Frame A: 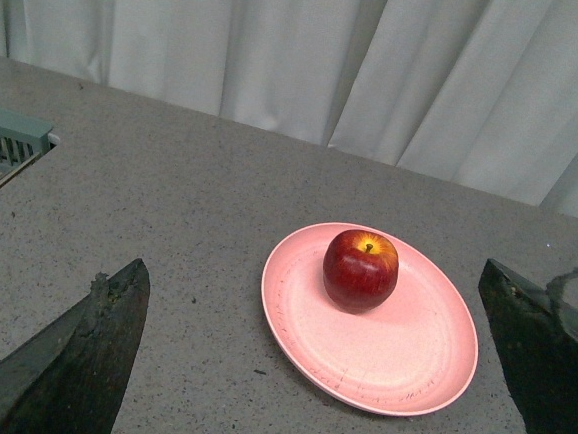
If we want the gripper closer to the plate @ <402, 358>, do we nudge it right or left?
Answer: Right
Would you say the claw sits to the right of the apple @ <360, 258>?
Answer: No
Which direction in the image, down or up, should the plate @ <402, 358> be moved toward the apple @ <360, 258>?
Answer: Up
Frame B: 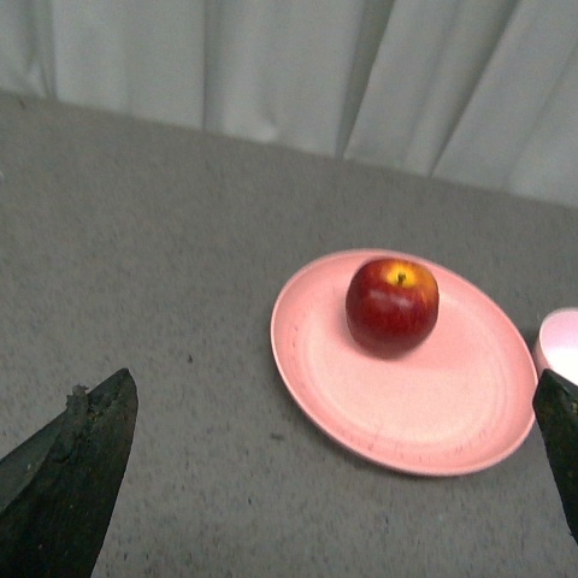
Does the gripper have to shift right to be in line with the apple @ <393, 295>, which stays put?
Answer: Yes
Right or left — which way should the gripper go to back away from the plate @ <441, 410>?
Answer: Left
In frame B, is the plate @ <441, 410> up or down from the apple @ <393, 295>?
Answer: Down
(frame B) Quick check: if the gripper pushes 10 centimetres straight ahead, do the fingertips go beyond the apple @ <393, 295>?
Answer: No
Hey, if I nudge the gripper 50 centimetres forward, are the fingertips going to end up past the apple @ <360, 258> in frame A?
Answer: Yes
